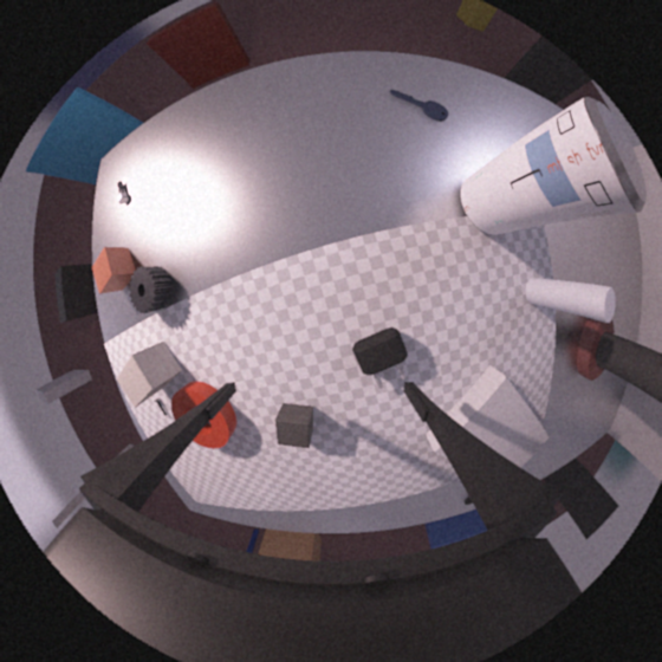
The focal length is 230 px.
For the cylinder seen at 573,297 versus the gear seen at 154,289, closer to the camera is the cylinder.
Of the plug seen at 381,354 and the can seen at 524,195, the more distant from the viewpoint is the plug.
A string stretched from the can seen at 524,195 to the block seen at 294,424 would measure 21 cm.
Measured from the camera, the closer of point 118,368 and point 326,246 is point 326,246.
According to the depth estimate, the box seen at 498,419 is 15 cm from the camera.
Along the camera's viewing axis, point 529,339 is 16 cm out.
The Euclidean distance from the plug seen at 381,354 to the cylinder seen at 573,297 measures 15 cm.
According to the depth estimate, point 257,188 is 14 cm from the camera.
